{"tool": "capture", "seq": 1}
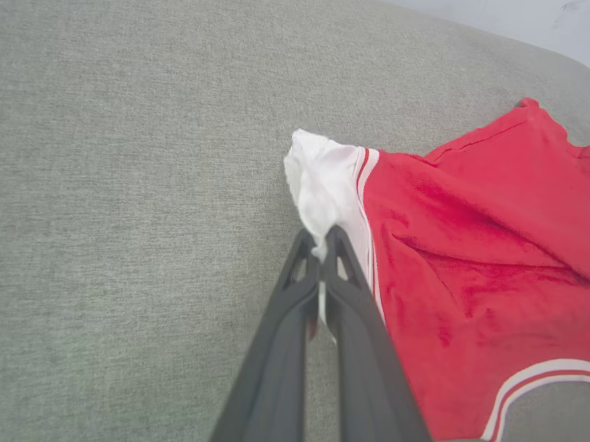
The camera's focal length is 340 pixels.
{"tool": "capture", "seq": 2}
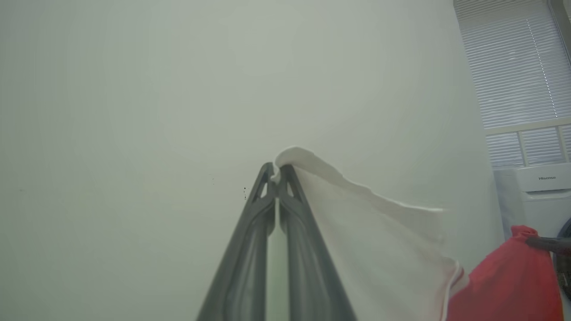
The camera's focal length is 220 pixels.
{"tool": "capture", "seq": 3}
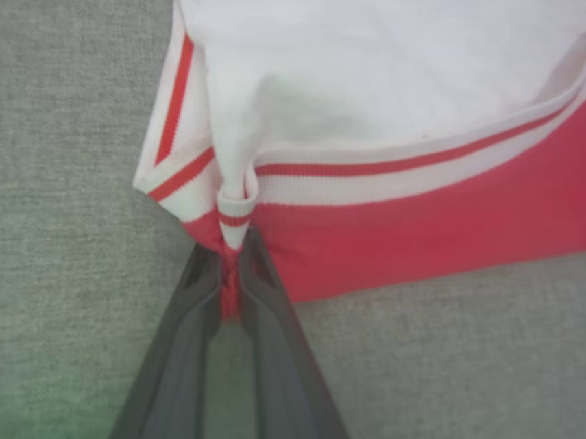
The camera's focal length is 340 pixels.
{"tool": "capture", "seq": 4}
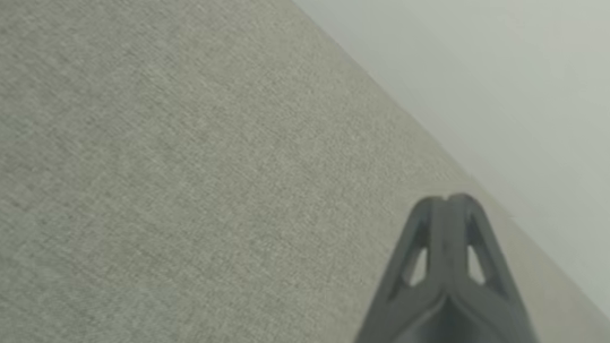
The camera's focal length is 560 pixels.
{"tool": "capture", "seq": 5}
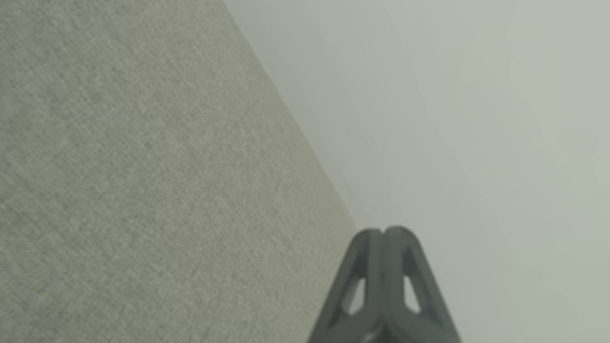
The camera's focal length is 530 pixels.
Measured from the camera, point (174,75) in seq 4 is 27.6 centimetres away.
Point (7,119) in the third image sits 8.3 centimetres from the camera.
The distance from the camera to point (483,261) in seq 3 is 11.5 centimetres.
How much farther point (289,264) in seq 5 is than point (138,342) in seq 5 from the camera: 10.6 centimetres.
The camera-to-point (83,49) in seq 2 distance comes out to 45.0 centimetres.
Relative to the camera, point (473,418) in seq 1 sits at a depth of 19.0 centimetres.
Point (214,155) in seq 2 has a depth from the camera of 52.3 centimetres.
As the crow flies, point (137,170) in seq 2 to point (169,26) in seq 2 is 35.1 centimetres.
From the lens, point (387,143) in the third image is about 10.4 centimetres away.
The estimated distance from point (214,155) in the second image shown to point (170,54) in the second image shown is 26.3 centimetres.
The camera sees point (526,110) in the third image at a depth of 11.9 centimetres.
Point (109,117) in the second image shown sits 45.4 centimetres from the camera.
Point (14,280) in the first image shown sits 17.2 centimetres from the camera.
